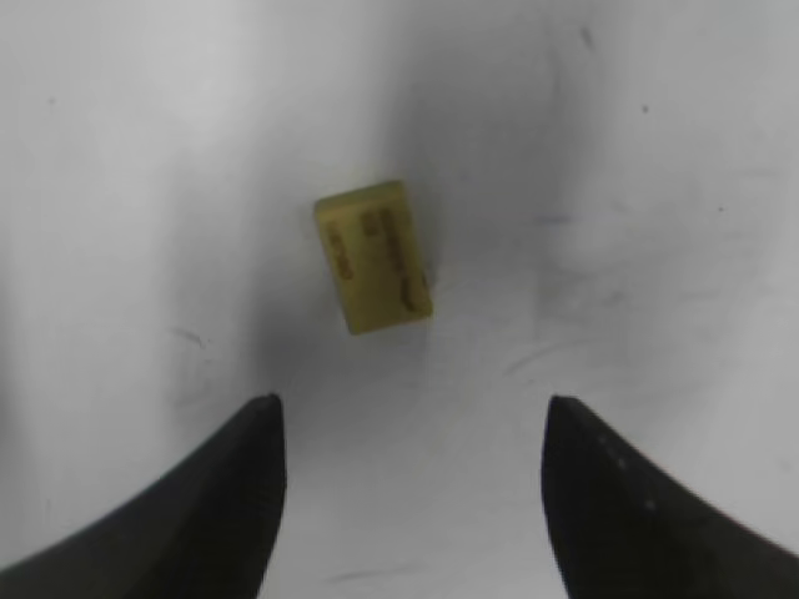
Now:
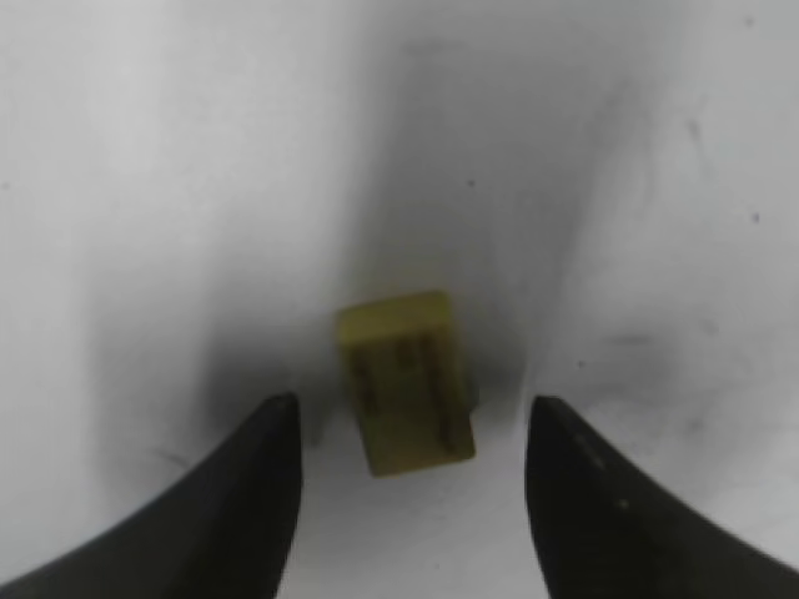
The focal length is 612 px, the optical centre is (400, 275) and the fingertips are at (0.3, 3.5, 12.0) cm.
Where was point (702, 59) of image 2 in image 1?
out of view
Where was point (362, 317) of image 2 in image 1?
[335, 200]
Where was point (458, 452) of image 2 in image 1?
[418, 310]
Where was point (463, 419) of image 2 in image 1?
[420, 281]
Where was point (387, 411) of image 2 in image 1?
[358, 273]
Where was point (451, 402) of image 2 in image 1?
[409, 266]
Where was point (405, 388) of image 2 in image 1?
[370, 251]
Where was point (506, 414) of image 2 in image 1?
[455, 280]
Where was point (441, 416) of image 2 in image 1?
[401, 278]
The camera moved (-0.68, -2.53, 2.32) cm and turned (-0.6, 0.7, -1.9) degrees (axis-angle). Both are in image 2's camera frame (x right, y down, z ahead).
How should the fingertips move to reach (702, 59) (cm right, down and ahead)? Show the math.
Match in image 1: out of view, so can't triangulate
Depth ≈ 10.3 cm
Right of the camera = (x - centre x) × depth / focal length = (702 - 400) × 10.3 / 612 = 5.1 cm
Down from the camera = (y - centre y) × depth / focal length = (59 - 275) × 10.3 / 612 = -3.6 cm
Offset = (right, down, depth) - fingertips = (5.1, -3.6, 10.3) - (0.3, 3.5, 12.0) = (4.8, -7.1, -1.7) cm
Between the fingers? no
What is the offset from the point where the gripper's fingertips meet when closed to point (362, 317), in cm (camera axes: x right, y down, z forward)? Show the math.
Match in image 1: (335, 200)
Lens distortion: small
With the camera's turn undone = (335, 200) rotated by (0.6, -0.7, 1.9) degrees = (330, 191)
Shift in y = 191 - 317 = -126 px
Pixels from centre = 191 - 275 = -84 px
Depth = (focal length × move down - pixels from centre × move ahead) / shift = (612 × (-2.53) - (-84) × 2.32) / (-126) = (-1548.36 - (-194.88)) / (-126) = -1353.48 / (-126) = 10.7 cm
Right of the camera = (x - centre x) × depth / focal length = (362 - 400) × 10.7 / 612 = -0.7 cm
Down from the camera = (y - centre y) × depth / focal length = (317 - 275) × 10.7 / 612 = 0.7 cm
Offset = (right, down, depth) - fingertips = (-0.7, 0.7, 10.7) - (0.3, 3.5, 12.0) = (-1.0, -2.8, -1.3) cm
Between the fingers? no
